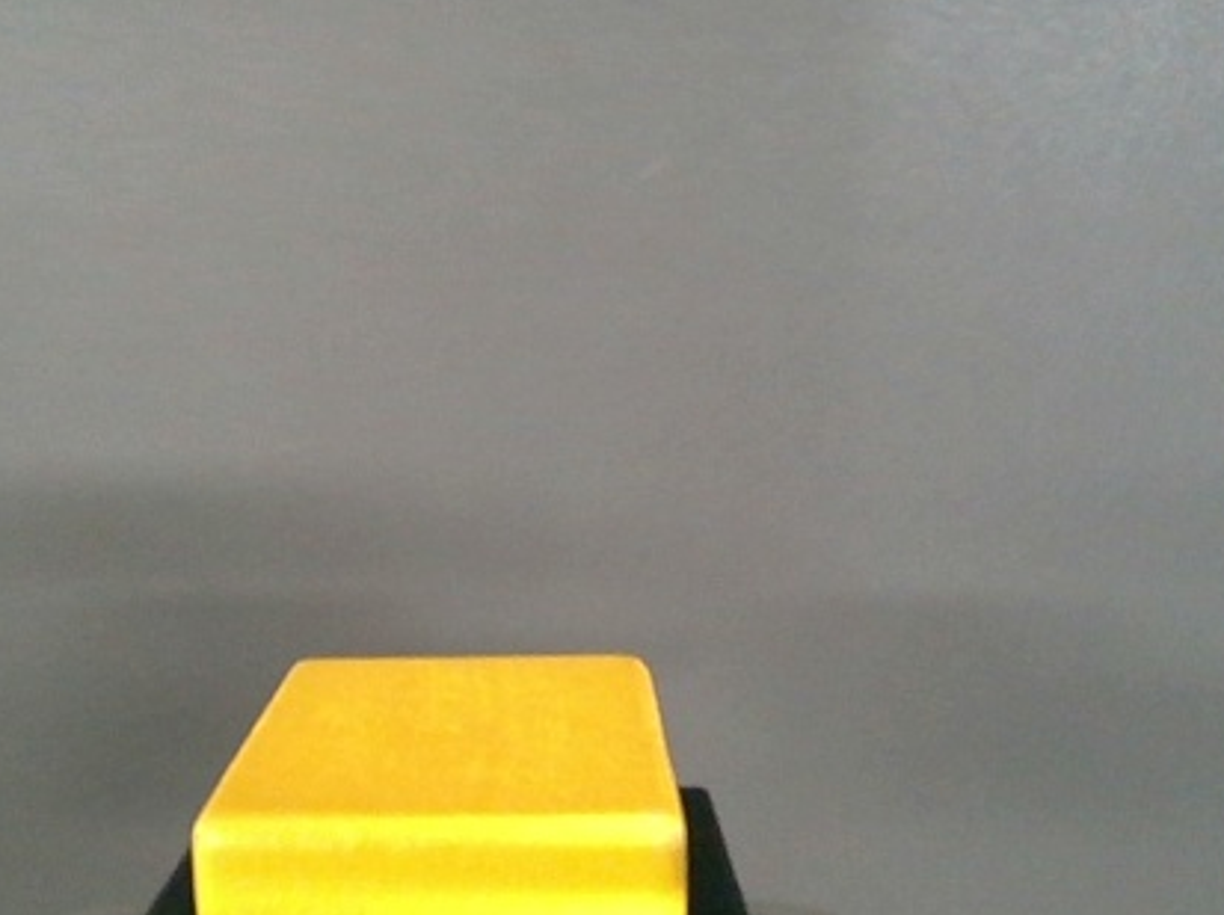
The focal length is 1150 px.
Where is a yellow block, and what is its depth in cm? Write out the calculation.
Position in the image: (440, 845)
Edge pixels: (200, 910), (683, 910)
Apparent size = 683 - 200 = 483 px
Physical size: about 5.0 cm
Distance from the camera = focal length * physical size / apparent size = 1150 * 5.0 / 483 = 11.9 cm
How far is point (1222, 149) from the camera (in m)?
0.300
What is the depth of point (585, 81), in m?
0.306
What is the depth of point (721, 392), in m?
0.320
